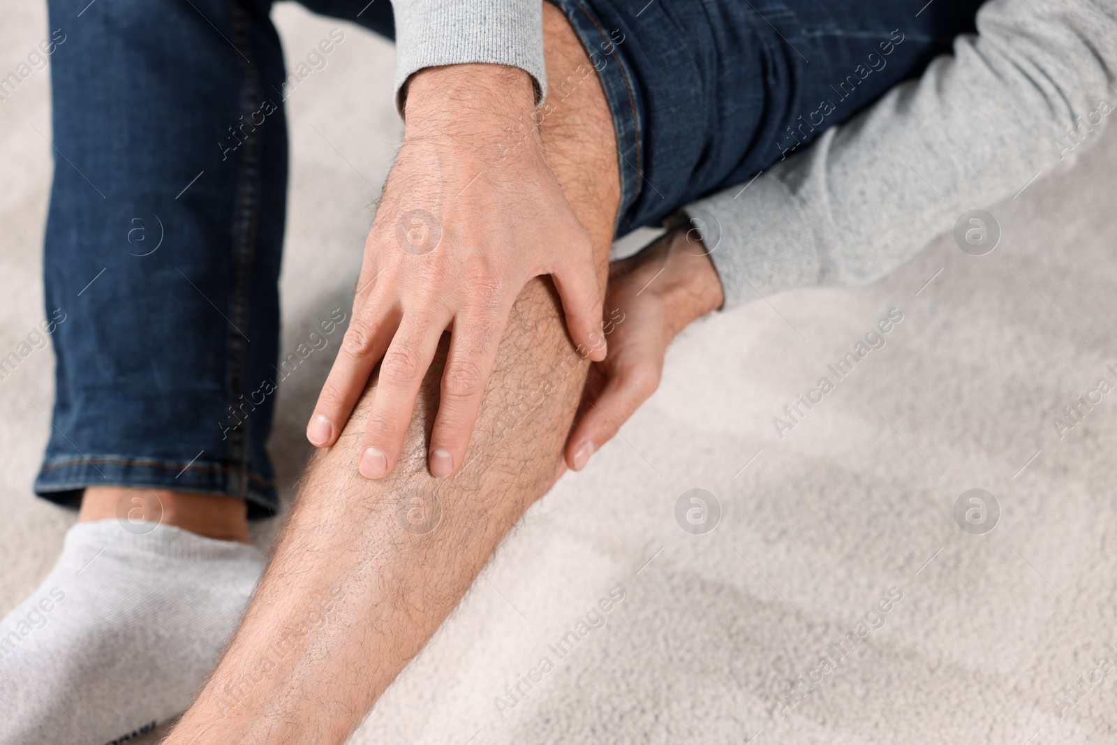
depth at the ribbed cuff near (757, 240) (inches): 20.8
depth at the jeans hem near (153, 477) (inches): 19.7
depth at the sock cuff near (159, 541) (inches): 19.4
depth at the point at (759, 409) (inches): 23.8
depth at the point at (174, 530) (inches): 19.6
